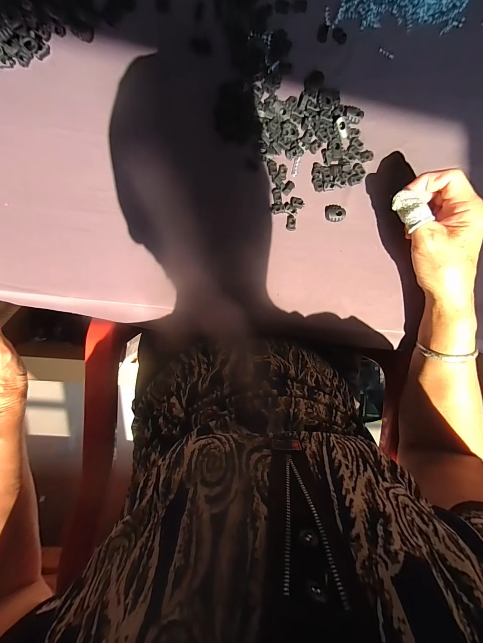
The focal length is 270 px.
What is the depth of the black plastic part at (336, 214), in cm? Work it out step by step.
Edge pixels: (324, 213), (346, 213)
Actual size ≈ 2.6 cm
Apparent size = 346 - 324 = 22 px
Depth = focal length · actual size / apparent size = 270 · 2.6 / 22 = 31.9 cm
